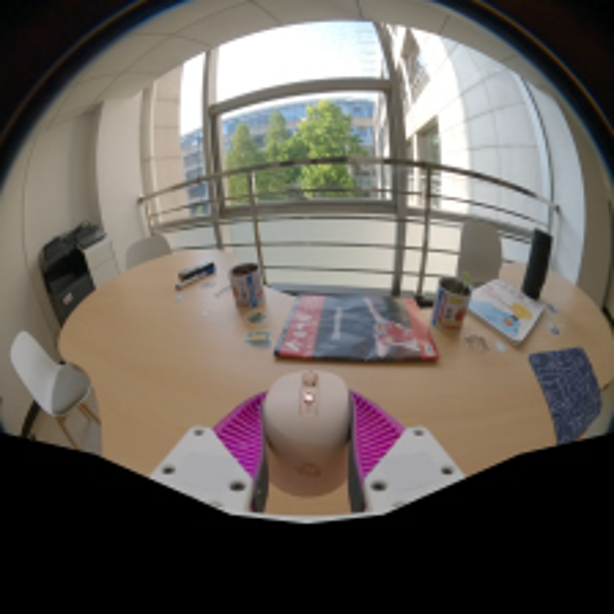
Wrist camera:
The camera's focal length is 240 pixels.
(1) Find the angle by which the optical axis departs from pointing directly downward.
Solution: 59 deg
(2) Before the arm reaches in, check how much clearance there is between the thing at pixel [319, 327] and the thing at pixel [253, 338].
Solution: 0.018 m
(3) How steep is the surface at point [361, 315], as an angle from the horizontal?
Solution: 1 deg
